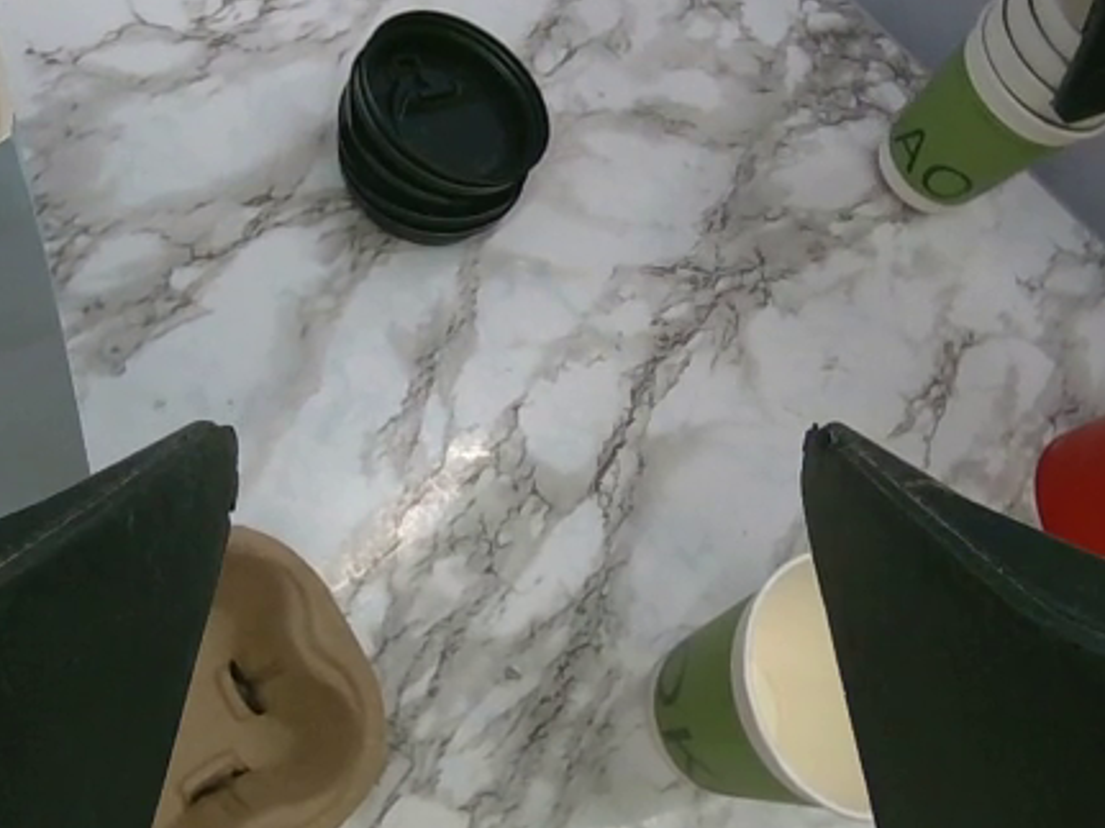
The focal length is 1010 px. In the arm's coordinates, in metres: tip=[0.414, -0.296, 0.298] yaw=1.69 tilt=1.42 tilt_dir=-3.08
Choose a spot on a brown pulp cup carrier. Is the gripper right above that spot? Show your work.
Brown pulp cup carrier: pixel (280, 742)
Spot straight below the gripper: (308, 697)
Gap right in the image ≈ -0.004 m
Gap up in the image ≈ -0.011 m
Image right, in the arm's axes = (cos(yaw), sin(yaw)) = (cos(1.69), sin(1.69)) = (-0.119, 0.993)
Image up, in the arm's axes = (-sin(yaw), cos(yaw)) = (-0.993, -0.119)
Move = gap right * image right + gap up * image up = -0.004 * (-0.119, 0.993) + (-0.011) * (-0.993, -0.119) = (0.011, -0.003) m
Goal = tip + move = (0.414, -0.296) + (0.011, -0.003) = (0.425, -0.299) m
Distance to move = sqrt(0.011^2 + (-0.003)^2) = 0.011 m
Lined up (within 0.02 m)? 0.011 < 0.02, so yes
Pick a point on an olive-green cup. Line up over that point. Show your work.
Olive-green cup: pixel (719, 711)
Spot straight below the gripper: (308, 697)
Gap right in the image ≈ 0.137 m
Gap up in the image ≈ 0.000 m
Image right, in the arm's axes = (cos(yaw), sin(yaw)) = (cos(1.69), sin(1.69)) = (-0.119, 0.993)
Image up, in the arm's axes = (-sin(yaw), cos(yaw)) = (-0.993, -0.119)
Move = gap right * image right + gap up * image up = 0.137 * (-0.119, 0.993) + 0.000 * (-0.993, -0.119) = (-0.016, 0.136) m
Goal = tip + move = (0.414, -0.296) + (-0.016, 0.136) = (0.398, -0.160) m
Distance to move = sqrt((-0.016)^2 + 0.136^2) = 0.137 m
Lined up before moving (within 0.02 m)? 0.137 >= 0.02, so no
